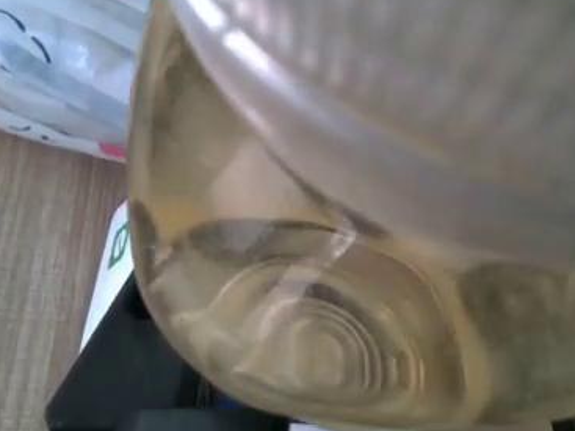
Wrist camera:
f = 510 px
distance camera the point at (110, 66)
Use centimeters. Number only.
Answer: 19
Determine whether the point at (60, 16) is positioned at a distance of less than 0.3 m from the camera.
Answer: yes
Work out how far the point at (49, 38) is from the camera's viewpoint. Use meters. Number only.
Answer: 0.19
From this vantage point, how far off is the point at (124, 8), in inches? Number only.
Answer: 7
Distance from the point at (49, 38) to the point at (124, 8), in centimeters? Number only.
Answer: 3
